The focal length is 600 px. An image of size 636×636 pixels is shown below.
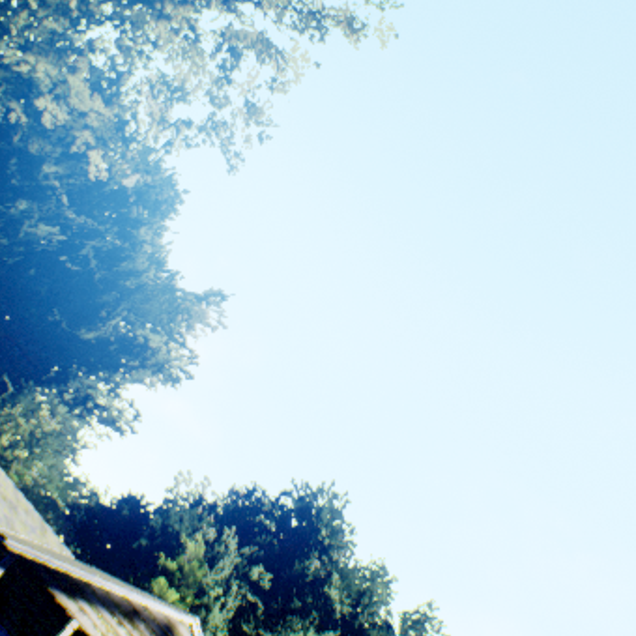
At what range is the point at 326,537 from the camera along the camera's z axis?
54.4 meters

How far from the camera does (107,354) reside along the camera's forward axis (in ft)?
154

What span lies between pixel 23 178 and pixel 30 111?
203 inches

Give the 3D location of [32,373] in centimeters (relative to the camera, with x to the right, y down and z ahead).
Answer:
(-2621, 482, 5357)

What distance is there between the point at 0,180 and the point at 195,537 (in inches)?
1257

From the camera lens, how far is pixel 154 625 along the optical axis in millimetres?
17763

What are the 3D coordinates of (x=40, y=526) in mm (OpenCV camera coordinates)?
(-11270, 8259, 24267)

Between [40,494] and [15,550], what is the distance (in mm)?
69876

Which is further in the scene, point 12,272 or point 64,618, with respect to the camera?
point 12,272

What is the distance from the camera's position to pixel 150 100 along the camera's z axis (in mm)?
46382

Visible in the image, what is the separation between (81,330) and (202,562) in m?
20.0

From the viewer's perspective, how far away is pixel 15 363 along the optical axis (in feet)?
175

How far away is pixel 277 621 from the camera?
51725 millimetres

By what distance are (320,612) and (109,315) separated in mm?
29892

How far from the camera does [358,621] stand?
53007 mm

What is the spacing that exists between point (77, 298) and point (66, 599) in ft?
130

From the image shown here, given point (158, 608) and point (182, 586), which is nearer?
point (158, 608)

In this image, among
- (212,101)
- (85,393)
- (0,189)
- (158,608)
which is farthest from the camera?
(85,393)

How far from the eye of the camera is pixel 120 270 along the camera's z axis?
153 ft

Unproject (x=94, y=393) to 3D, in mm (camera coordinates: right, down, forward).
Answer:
(-18640, 6034, 49060)

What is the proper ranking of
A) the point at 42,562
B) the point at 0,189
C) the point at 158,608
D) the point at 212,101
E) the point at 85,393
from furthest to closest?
the point at 85,393 → the point at 0,189 → the point at 212,101 → the point at 158,608 → the point at 42,562

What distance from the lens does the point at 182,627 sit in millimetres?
18304

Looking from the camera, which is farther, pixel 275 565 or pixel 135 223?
pixel 275 565
